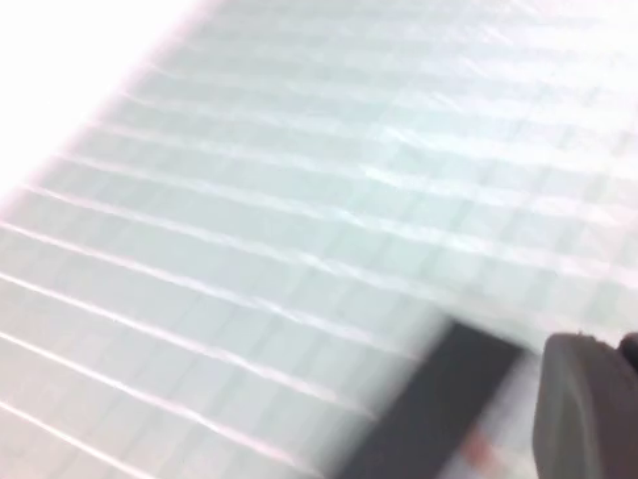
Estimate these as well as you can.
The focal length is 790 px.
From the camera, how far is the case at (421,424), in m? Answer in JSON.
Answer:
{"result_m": 0.45}
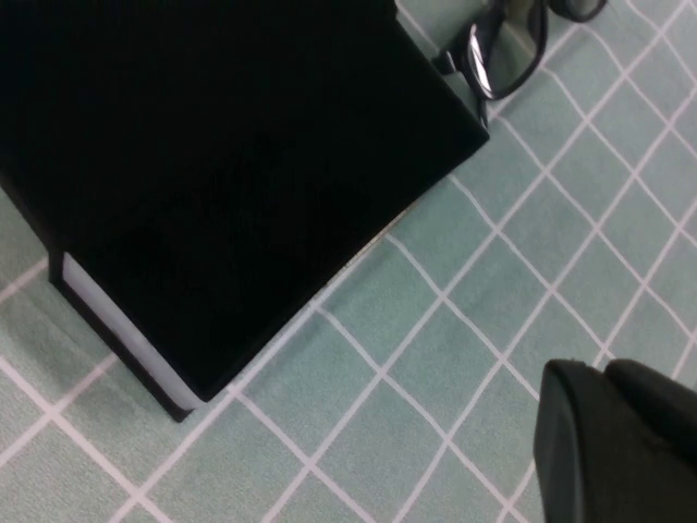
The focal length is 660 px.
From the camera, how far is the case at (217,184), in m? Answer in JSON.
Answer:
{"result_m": 0.22}
